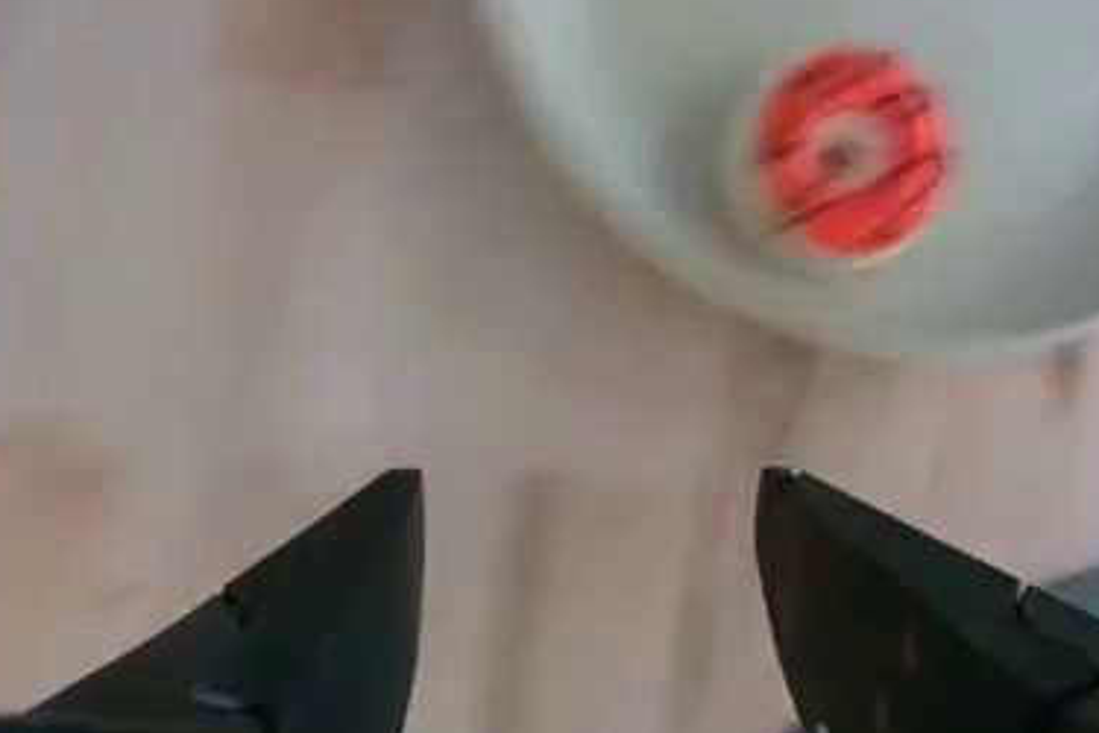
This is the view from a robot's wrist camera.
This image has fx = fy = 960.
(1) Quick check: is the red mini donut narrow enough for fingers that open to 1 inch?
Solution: no
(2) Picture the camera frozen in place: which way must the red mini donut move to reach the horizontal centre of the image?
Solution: left
